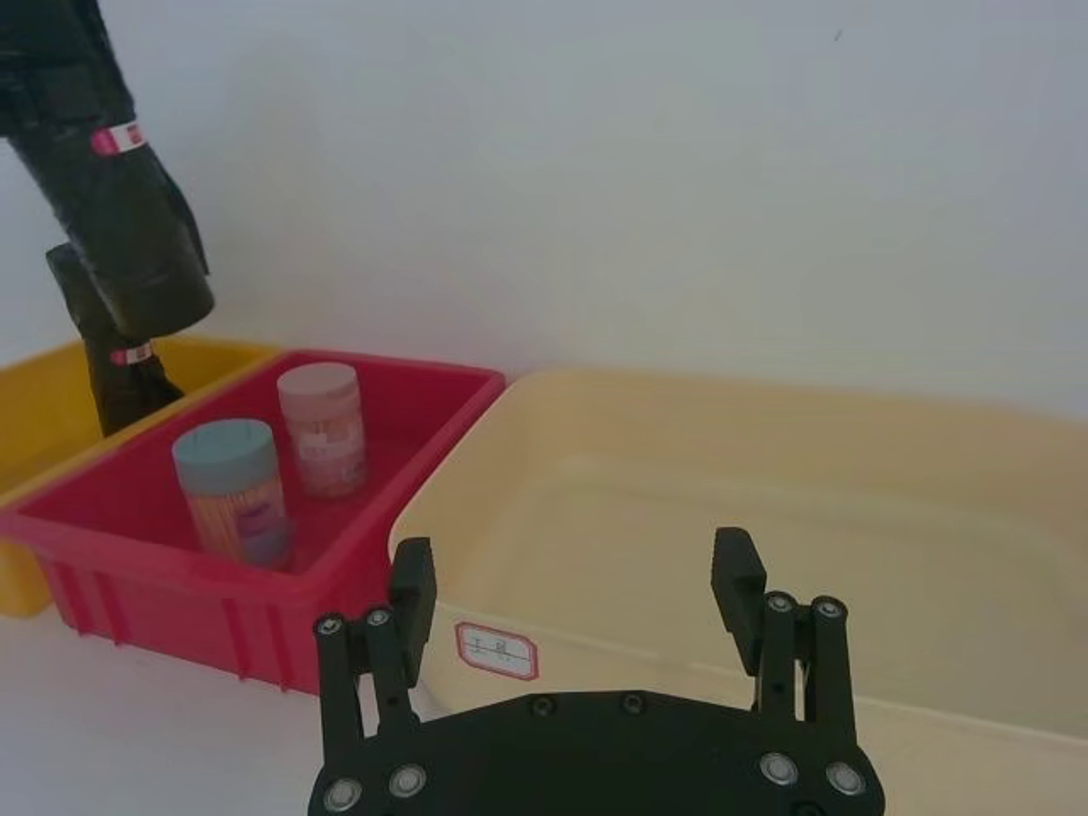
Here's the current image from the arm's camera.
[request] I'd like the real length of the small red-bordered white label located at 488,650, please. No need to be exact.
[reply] around 30mm
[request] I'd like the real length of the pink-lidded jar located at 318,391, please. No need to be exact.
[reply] around 87mm
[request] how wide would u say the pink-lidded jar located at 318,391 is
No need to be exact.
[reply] around 43mm
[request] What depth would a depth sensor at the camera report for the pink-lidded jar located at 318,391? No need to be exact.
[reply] around 409mm
